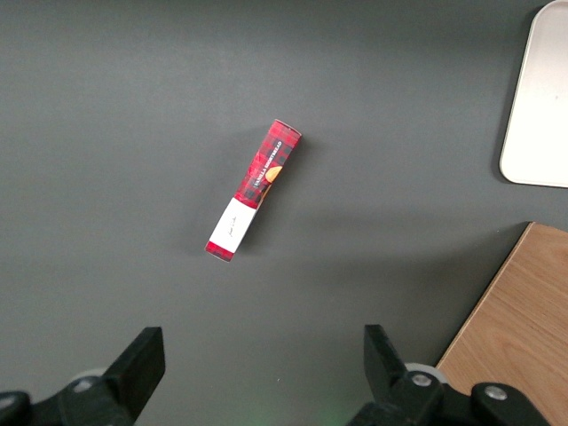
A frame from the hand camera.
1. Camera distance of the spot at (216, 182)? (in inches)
22 inches
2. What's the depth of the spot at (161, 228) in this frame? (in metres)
0.58 metres
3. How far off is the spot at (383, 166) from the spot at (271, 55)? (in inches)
10 inches
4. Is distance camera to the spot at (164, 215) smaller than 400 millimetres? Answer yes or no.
No
